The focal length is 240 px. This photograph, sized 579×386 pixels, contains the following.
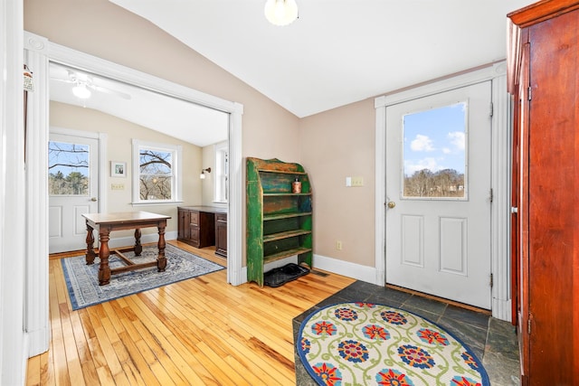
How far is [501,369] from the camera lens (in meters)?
1.48

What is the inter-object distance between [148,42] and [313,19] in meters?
1.50

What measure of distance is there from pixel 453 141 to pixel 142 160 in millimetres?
5435

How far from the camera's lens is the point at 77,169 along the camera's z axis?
435 cm

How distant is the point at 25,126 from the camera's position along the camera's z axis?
1.56 metres

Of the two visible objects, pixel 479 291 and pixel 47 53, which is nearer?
pixel 47 53

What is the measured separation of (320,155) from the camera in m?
3.33

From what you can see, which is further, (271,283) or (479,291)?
(271,283)

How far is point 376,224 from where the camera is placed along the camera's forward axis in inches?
110

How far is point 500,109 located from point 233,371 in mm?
2847

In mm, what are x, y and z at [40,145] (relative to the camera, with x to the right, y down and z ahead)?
(-1668, -321, 1612)

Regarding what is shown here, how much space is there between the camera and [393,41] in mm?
2008

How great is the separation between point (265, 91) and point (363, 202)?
185cm

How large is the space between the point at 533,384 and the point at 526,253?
510 millimetres

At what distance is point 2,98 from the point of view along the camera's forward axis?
726mm

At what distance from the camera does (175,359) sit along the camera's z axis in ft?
5.13

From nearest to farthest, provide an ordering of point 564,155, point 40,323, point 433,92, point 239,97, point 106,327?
1. point 564,155
2. point 40,323
3. point 106,327
4. point 433,92
5. point 239,97

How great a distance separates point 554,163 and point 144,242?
571 cm

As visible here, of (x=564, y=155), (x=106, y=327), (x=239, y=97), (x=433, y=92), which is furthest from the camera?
(x=239, y=97)

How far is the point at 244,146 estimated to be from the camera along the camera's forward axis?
2893 mm

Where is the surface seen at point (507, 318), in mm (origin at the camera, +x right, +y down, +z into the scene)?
(1831, 1058, 2027)

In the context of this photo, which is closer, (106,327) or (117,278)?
(106,327)

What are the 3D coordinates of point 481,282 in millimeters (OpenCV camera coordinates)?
(1737, 809, 2176)
